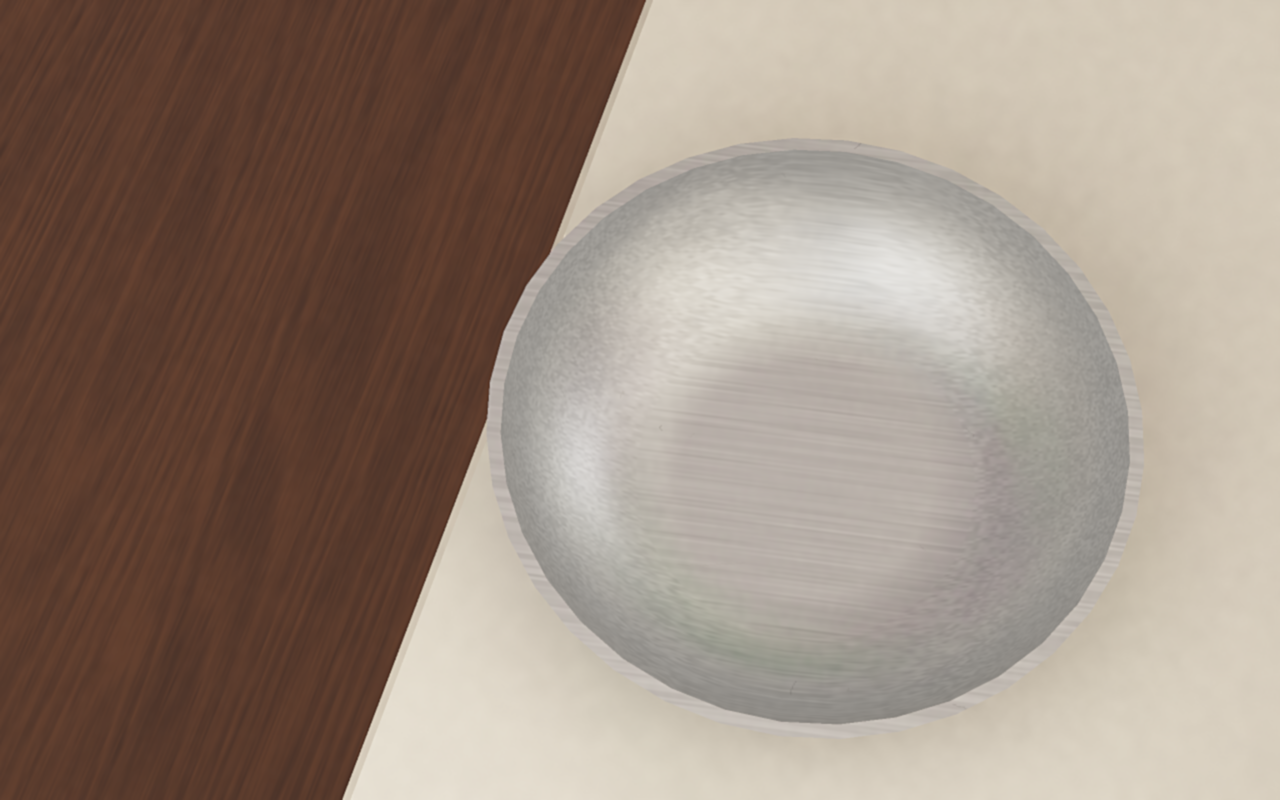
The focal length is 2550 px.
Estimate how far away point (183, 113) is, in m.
1.387
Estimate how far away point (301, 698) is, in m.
1.249
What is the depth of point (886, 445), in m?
0.571
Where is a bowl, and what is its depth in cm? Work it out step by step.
Location: (815, 438)
Edge pixels: (487, 422), (1143, 454)
Apparent size = √((1143 − 487)² + (454 − 422)²) = 657 px
Real size ≈ 13.8 cm
Depth = focal length × real size ÷ apparent size = 2550 × 13.8 ÷ 657 = 53.6 cm
